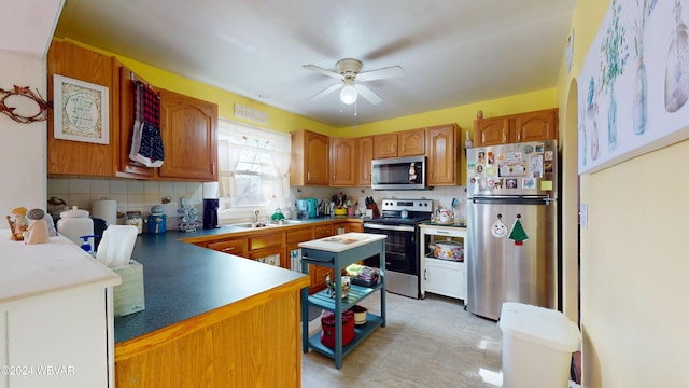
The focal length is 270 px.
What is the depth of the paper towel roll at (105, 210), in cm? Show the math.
Edge pixels: (90, 212), (117, 212)
True size ~ 20.8 cm
Size in pixels = 117 - 90 = 27 px
Distance = focal length * true size / size in pixels = 270 * 20.8 / 27 = 208.0 cm
